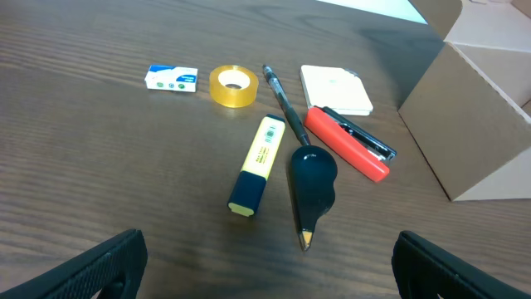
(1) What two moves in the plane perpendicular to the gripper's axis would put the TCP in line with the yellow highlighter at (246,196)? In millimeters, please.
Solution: Shift 17 millimeters to the left and 58 millimeters down.
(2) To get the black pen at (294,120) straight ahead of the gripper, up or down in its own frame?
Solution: For pointing at the black pen at (294,120), the required vertical shift in the gripper's own frame is down.
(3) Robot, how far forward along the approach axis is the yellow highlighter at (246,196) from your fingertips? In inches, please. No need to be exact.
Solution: The yellow highlighter at (246,196) is 4 inches ahead.
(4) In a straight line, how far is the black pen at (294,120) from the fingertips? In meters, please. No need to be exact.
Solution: roughly 0.21 meters
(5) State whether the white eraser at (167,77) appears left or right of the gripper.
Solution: My answer: left.
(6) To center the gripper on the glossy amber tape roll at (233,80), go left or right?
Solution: Pretty sure it's left.
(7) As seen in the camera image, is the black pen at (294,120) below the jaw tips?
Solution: No.
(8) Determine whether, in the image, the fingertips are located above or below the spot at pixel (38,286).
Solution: The fingertips appear above the spot at pixel (38,286) in the image.
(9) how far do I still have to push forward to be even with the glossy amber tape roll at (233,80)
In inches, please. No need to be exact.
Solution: 10 inches ahead.
